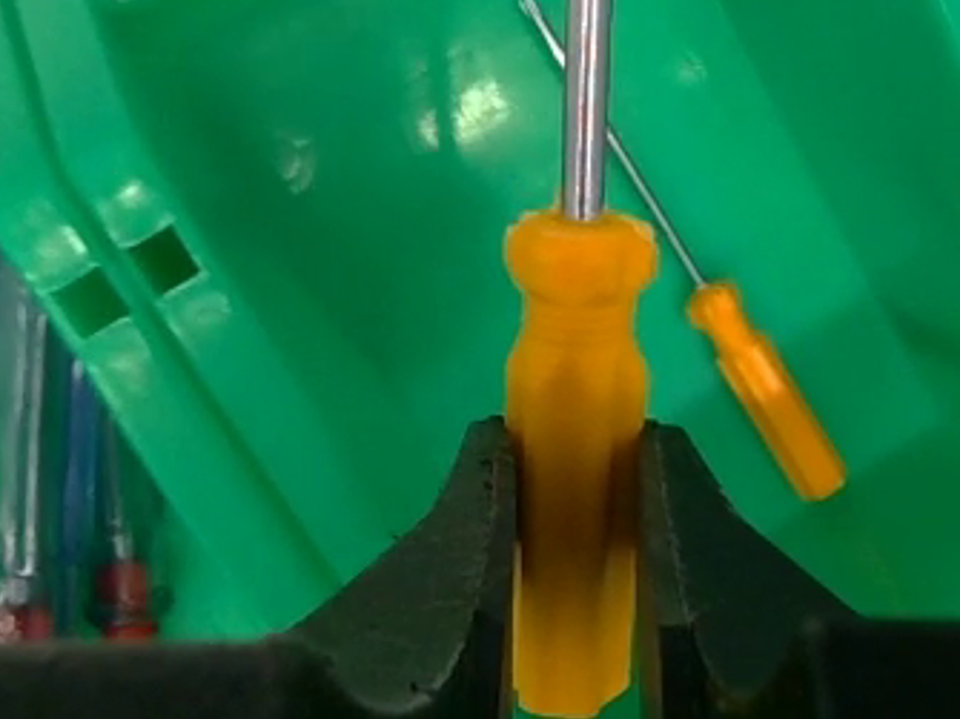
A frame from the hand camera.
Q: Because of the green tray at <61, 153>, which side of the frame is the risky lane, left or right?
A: Left.
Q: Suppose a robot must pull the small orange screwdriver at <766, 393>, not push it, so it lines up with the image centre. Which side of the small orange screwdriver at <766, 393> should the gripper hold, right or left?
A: Left.
